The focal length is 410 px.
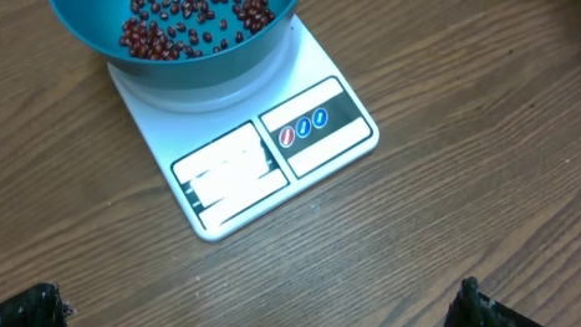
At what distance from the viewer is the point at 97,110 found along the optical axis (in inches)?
12.50

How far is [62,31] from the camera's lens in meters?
0.34

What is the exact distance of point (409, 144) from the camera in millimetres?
317

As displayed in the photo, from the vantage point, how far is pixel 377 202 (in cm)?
30.0

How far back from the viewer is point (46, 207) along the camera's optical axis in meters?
0.29

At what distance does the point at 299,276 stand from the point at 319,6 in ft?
0.76

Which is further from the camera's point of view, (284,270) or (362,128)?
(362,128)

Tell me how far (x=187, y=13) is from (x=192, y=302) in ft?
0.69

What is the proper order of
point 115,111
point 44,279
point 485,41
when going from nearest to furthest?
1. point 44,279
2. point 115,111
3. point 485,41

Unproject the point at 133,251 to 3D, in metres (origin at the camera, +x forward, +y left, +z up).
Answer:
(0.280, 0.112, -0.063)

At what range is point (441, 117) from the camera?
0.33 metres

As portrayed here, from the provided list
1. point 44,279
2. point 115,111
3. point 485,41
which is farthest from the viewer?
point 485,41

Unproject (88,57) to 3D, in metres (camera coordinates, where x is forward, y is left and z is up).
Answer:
(0.334, 0.173, 0.091)

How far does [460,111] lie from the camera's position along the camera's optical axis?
1.077 ft

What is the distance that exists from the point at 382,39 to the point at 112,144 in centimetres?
23.9

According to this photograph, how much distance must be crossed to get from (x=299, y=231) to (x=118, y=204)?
0.442ft

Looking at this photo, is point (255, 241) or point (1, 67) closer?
point (255, 241)

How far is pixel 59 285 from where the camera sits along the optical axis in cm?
27.0

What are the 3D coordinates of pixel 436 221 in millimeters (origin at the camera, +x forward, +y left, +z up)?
(297, -104, -42)

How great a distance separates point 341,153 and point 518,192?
134mm

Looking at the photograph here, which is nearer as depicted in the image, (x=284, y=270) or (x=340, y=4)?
(x=284, y=270)

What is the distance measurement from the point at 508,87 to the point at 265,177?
0.695ft

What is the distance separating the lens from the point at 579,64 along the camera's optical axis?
34.7 centimetres
